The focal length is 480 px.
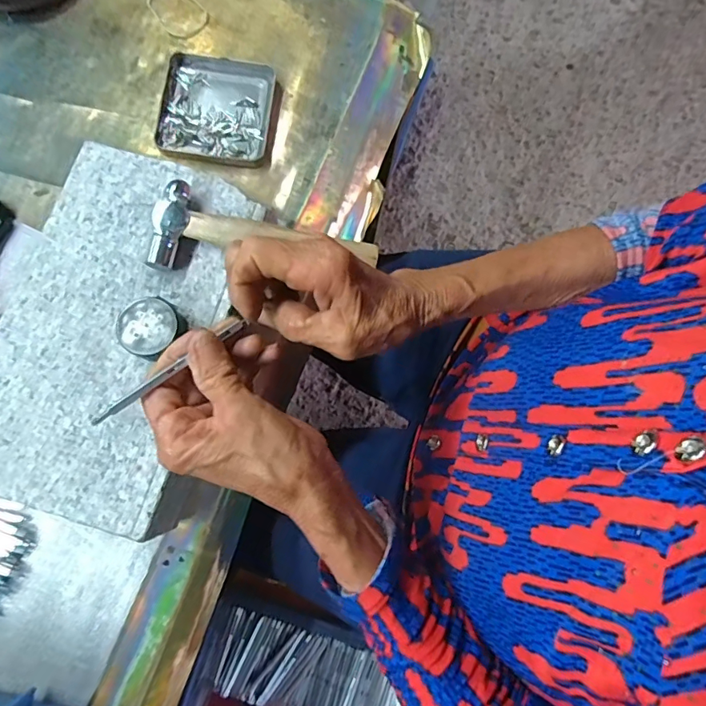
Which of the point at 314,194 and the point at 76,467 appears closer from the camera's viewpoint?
the point at 76,467

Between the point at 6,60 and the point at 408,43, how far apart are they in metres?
0.379

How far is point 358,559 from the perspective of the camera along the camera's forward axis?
9.96 inches

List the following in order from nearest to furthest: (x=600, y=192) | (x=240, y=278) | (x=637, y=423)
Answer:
1. (x=637, y=423)
2. (x=240, y=278)
3. (x=600, y=192)

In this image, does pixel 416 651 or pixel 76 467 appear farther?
pixel 76 467

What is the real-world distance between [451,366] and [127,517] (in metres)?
0.273

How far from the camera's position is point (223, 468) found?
9.40 inches

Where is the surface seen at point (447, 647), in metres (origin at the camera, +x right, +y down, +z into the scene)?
(0.052, 0.162, 0.262)

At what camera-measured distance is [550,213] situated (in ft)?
3.343

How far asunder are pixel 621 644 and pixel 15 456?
1.117 ft

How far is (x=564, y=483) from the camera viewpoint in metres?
0.231

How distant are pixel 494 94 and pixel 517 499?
3.547 ft

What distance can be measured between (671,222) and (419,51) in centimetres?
30.9

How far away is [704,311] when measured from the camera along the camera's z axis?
205mm

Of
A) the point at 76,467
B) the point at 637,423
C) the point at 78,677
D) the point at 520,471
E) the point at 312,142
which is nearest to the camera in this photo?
the point at 637,423

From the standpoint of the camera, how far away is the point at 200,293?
1.073 feet

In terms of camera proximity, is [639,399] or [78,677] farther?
[78,677]

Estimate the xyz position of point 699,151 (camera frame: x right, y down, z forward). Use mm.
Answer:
(768, -446, 1060)

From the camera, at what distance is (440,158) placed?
3.434 ft

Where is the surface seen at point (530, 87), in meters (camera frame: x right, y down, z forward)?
(0.402, -0.602, 1.084)

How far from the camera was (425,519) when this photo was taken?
14.27 inches

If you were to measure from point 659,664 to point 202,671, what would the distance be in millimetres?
523

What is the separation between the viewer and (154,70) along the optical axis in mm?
447
